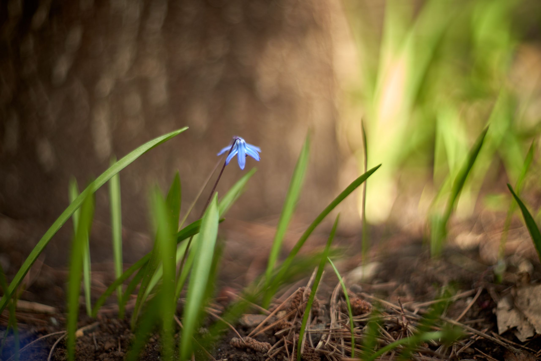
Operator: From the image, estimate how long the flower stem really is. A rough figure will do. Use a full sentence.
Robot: In real life, the flower stem is about 94 millimeters long.
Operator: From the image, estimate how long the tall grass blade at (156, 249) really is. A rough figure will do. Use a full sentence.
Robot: In real life, the tall grass blade at (156, 249) is about 84 millimeters long.
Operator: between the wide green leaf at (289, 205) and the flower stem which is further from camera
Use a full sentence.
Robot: For the wide green leaf at (289, 205) versus the flower stem, the deeper object is the wide green leaf.
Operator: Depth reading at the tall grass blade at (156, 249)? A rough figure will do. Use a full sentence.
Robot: The tall grass blade at (156, 249) has a depth from the camera of 209 millimeters.
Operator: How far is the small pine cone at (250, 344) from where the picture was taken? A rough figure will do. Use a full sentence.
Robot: From where the picture was taken, the small pine cone at (250, 344) is about 227 millimeters away.
